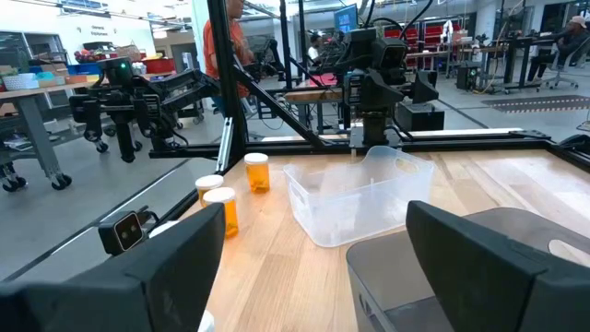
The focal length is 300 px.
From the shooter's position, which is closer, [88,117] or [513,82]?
[88,117]

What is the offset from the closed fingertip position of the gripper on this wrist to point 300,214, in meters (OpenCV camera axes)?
(-0.002, 0.053, 0.338)

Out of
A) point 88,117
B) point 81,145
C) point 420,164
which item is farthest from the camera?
point 81,145

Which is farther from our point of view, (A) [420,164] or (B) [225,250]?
(A) [420,164]

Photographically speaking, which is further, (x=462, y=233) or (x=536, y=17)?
(x=536, y=17)

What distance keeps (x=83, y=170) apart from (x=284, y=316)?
13.627ft

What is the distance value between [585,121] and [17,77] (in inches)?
202.93

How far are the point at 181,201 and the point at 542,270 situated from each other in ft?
1.86

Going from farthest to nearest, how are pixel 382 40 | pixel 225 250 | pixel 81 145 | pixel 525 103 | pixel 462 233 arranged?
pixel 81 145
pixel 525 103
pixel 382 40
pixel 225 250
pixel 462 233

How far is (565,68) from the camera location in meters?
4.01

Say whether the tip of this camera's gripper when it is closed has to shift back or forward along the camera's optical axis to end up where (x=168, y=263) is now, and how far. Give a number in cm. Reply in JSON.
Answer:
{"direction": "back", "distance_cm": 4.4}

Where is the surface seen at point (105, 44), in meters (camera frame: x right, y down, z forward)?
(-2.637, -1.701, 4.120)

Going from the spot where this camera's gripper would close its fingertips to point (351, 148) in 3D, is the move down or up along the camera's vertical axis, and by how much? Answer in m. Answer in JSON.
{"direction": "up", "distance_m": 0.063}

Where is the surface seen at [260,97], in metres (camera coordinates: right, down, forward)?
(-0.088, -0.179, 0.771)

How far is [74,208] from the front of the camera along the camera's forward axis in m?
2.59

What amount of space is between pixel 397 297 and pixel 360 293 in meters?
0.08

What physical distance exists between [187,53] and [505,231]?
4.78 meters

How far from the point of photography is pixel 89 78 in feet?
10.56

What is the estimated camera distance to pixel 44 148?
2.97 m

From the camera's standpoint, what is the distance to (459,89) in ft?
15.12

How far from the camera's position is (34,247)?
2.06 meters

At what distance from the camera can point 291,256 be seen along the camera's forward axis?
1.290 feet

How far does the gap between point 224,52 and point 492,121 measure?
3167 mm

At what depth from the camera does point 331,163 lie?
0.70m

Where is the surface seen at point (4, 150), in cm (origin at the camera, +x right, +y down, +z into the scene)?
(-301.2, -16.5, 306.5)

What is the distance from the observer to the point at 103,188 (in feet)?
9.78

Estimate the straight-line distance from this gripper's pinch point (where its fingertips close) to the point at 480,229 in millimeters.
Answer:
49
